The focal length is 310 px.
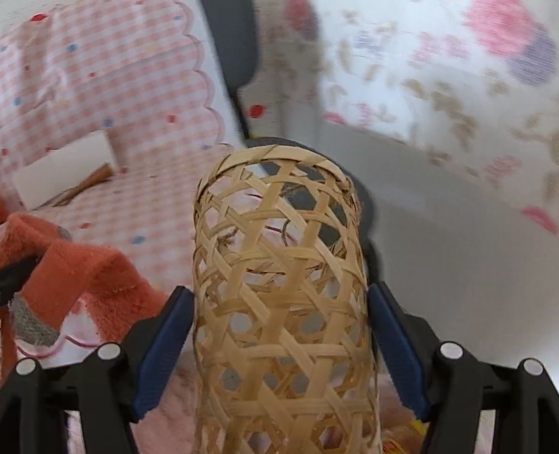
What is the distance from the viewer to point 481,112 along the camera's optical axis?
1.214ft

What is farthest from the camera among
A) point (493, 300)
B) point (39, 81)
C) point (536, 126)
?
point (493, 300)

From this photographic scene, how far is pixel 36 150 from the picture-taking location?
41.1 cm

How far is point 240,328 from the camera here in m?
0.093

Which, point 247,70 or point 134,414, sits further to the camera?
point 247,70

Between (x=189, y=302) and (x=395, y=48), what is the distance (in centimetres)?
54.2

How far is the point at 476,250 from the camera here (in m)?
0.478

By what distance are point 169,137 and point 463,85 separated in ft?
1.643

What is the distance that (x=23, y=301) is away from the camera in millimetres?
111

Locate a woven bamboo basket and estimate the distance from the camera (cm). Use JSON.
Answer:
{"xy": [282, 307], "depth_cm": 9.1}

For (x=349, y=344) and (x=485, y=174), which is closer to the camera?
(x=349, y=344)

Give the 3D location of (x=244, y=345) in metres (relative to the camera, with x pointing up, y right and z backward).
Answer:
(-0.036, -0.010, -0.089)

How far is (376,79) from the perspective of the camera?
1.727ft

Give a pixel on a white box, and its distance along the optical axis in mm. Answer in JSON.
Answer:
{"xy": [64, 172], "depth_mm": 456}

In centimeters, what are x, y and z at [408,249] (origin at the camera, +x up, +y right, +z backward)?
(-5.2, 28.8, -64.9)

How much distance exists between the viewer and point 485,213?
434 mm

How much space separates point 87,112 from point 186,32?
22.1 cm

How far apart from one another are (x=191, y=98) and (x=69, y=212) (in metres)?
0.280

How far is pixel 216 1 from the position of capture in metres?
0.432
